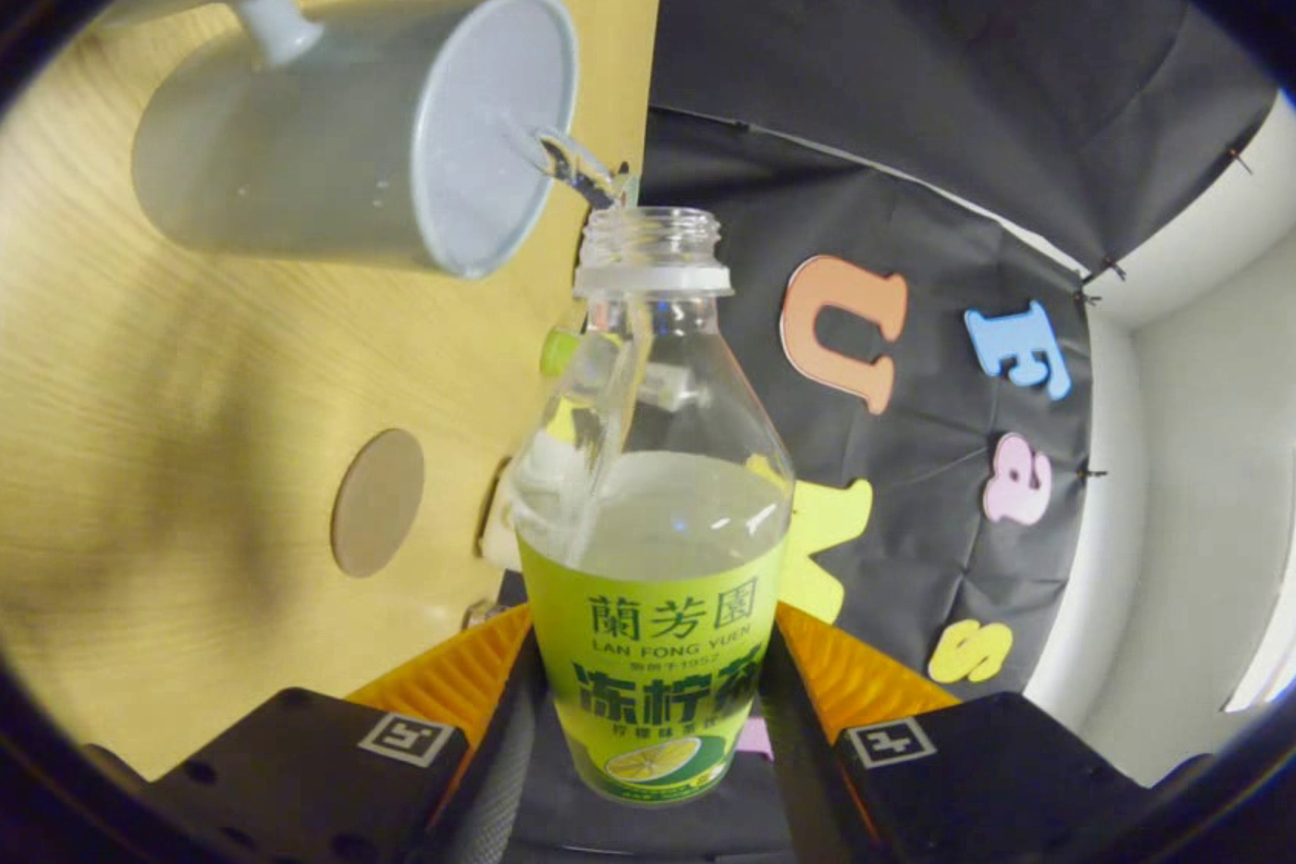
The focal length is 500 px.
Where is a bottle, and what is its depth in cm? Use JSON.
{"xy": [649, 470], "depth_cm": 9.2}
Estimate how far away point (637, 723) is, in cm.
9.8
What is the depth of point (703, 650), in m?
0.094
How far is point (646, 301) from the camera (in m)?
0.098
